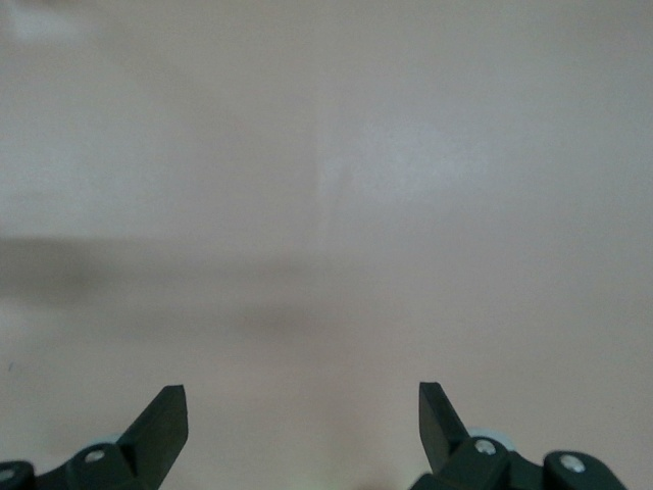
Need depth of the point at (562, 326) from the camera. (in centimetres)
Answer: 68.0cm
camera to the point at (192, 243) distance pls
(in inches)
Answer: 27.4in
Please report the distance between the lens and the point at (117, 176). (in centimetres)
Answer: 69.0cm
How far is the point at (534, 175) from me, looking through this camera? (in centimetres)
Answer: 65.4cm
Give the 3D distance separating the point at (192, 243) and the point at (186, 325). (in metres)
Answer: 0.150m
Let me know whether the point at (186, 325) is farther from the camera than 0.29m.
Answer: Yes
